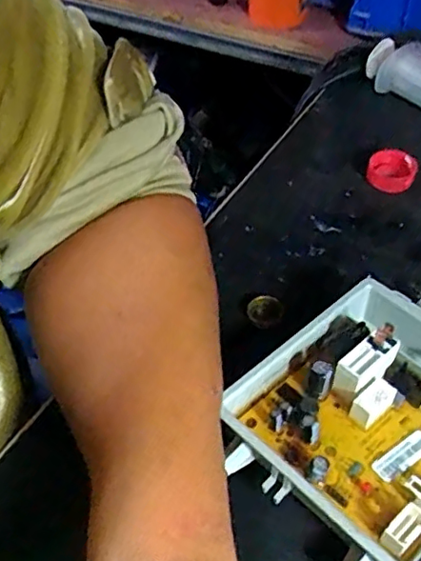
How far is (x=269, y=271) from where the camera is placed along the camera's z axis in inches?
13.36

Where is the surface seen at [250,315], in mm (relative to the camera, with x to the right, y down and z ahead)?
(21, 19, 311)

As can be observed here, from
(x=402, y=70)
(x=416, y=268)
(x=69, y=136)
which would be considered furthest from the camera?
(x=402, y=70)

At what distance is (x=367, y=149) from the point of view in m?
0.411

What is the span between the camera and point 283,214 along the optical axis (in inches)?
14.78

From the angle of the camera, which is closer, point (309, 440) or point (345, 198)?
point (309, 440)

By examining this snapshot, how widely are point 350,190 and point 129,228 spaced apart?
17.5 centimetres

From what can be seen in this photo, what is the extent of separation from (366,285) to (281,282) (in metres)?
0.054

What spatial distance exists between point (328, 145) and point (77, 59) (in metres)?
0.229

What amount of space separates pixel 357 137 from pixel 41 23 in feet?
0.869

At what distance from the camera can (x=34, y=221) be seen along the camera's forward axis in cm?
26.0

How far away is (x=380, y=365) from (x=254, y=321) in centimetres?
7.4

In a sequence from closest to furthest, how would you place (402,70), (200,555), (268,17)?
(200,555) → (402,70) → (268,17)

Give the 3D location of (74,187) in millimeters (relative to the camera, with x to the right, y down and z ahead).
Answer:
(-57, -39, 254)

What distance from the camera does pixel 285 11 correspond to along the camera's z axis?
633 millimetres

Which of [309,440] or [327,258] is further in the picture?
[327,258]

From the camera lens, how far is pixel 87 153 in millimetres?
251

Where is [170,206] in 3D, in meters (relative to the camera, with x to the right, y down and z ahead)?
(-0.018, -0.034, 0.278)

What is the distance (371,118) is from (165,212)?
24.1 centimetres

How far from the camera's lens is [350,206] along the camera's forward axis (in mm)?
373

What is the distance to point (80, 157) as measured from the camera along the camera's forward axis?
0.813 ft

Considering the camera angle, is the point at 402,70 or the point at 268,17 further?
the point at 268,17

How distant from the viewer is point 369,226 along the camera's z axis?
1.181 feet
